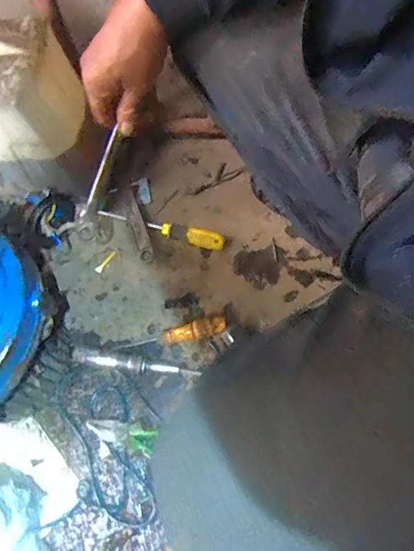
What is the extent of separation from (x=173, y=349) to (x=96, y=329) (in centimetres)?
13.3

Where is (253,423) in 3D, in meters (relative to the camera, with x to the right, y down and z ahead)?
(0.034, 0.104, 0.335)

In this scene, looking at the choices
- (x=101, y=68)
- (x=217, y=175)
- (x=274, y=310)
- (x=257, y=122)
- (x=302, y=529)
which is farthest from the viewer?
(x=217, y=175)

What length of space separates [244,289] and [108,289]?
23.3cm

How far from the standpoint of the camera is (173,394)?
0.72 meters

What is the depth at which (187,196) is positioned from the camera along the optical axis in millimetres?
851

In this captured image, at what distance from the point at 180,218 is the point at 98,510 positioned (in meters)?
0.47

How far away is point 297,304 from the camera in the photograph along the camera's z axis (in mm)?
758

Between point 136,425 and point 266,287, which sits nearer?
point 136,425

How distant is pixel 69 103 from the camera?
65.0 centimetres

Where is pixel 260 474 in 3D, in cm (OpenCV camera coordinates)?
(3.6, 13.1, 31.5)

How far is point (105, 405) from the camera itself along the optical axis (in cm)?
72.7

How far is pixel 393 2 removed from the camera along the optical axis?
0.780ft

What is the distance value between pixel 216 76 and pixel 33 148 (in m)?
0.35

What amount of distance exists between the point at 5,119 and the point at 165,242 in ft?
1.05

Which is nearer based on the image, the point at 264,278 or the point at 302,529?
the point at 302,529

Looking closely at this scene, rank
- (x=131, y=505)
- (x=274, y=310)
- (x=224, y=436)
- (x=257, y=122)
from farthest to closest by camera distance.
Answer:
(x=274, y=310) → (x=131, y=505) → (x=257, y=122) → (x=224, y=436)

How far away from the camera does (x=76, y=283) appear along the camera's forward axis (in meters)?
0.80

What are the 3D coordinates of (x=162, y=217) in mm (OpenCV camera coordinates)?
(-80, -109, 834)

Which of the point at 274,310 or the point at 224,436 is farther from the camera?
the point at 274,310

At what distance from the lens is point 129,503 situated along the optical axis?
676 millimetres

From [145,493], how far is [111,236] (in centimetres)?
41.8

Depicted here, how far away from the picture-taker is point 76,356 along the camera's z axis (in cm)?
73.2
